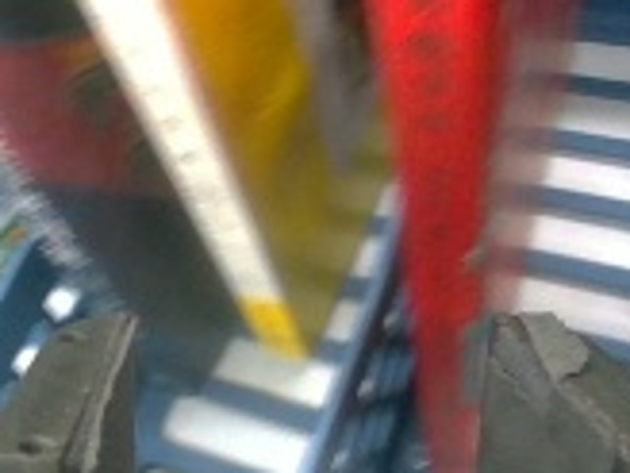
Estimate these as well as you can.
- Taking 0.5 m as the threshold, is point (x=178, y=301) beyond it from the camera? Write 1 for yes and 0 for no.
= 0
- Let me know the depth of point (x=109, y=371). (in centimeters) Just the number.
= 8.3
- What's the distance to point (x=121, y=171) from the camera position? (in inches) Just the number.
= 7.2
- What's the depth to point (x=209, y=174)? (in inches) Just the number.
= 7.0
